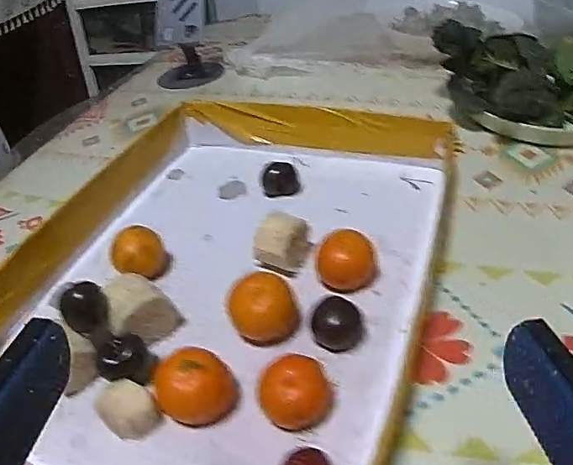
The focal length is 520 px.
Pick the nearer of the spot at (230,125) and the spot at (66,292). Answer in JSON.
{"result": "spot at (66,292)"}
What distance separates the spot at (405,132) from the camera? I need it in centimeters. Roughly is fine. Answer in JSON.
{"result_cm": 37}
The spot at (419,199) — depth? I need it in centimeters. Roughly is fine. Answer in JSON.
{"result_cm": 35}
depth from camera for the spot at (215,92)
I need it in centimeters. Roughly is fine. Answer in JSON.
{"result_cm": 55}
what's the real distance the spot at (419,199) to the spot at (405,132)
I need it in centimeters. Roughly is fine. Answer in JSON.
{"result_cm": 6}
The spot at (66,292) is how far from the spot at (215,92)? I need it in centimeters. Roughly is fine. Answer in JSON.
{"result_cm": 35}
